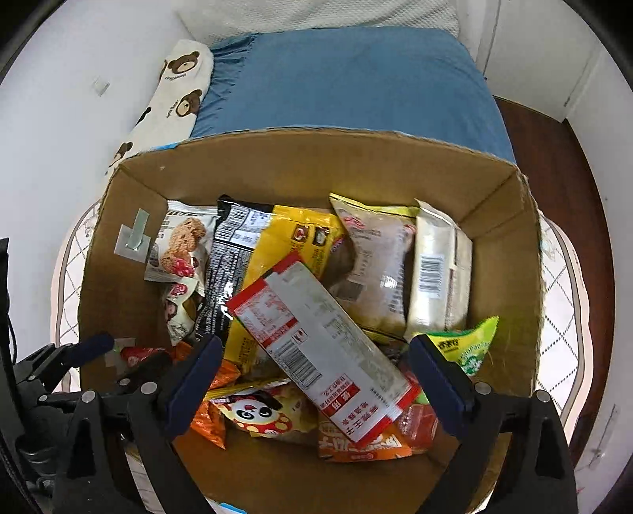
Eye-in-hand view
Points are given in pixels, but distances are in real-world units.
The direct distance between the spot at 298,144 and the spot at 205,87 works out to 112.6 centimetres.
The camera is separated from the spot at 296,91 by 71.8 centimetres.
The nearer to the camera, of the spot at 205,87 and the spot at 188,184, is the spot at 188,184.
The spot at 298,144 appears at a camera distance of 14.3 centimetres.
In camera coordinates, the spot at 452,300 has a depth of 15.4 centimetres.
